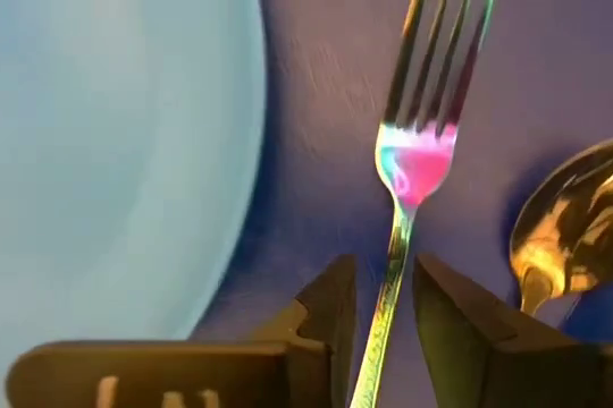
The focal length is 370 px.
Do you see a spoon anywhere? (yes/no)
Yes

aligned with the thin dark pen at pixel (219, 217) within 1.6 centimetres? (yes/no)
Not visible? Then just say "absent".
absent

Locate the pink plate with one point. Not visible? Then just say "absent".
absent

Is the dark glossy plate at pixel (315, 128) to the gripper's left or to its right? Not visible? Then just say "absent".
absent

